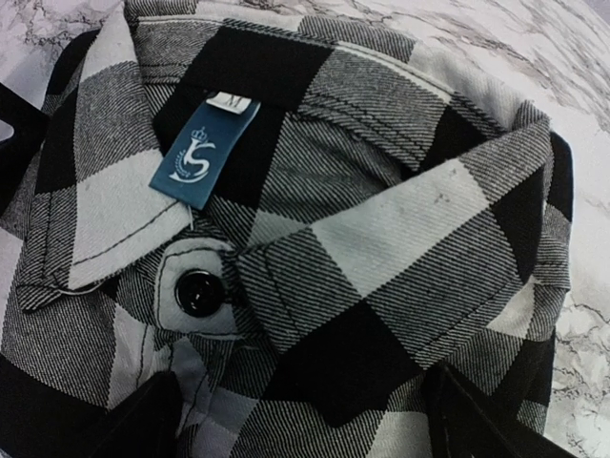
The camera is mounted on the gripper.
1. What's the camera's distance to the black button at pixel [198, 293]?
About 8.0 cm.
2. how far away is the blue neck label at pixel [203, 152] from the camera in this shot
About 8.2 cm.
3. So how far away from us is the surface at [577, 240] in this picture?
About 13.0 cm.
